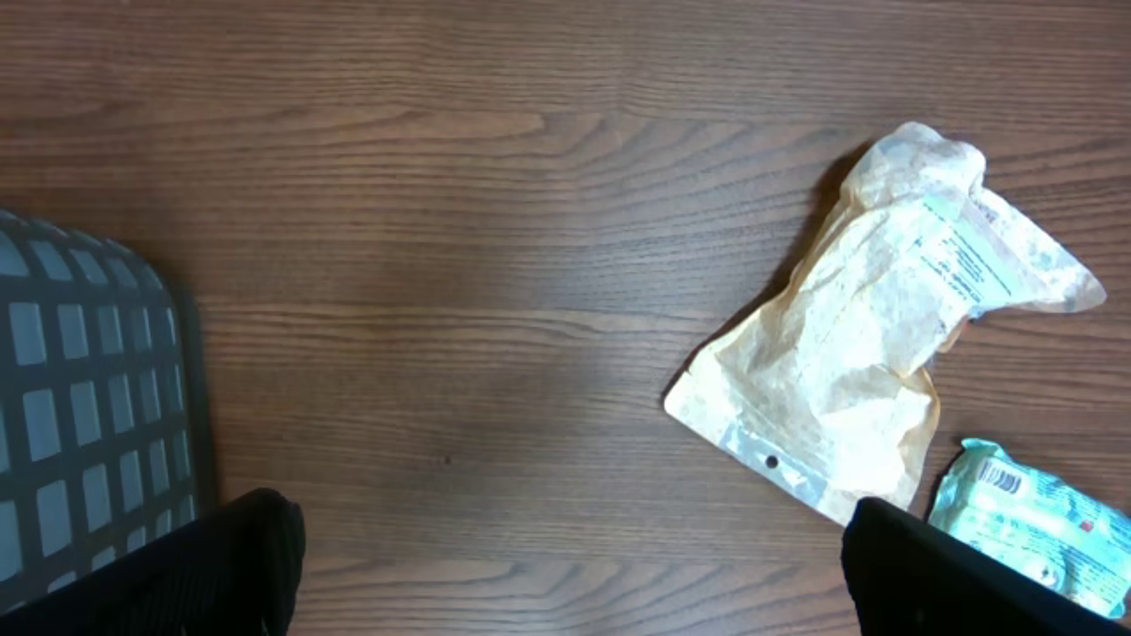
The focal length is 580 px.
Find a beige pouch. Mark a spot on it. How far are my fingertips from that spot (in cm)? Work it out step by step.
Where the fingertips would meet: at (561, 522), depth ≈ 9.5 cm
Beige pouch: at (806, 394), depth ≈ 33.1 cm
Forward = object depth - fingertip depth = 33.1 - 9.5 = 23.6 cm
Right of the fingertips ≈ 13.9 cm
Down from the fingertips ≈ 1.0 cm
Distance = √(forward² + right² + down²) = √(23.6² + 13.9² + 1.0²) = 27.4 cm
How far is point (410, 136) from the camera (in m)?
0.358
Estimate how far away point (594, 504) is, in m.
0.367
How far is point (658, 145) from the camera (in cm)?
36.1
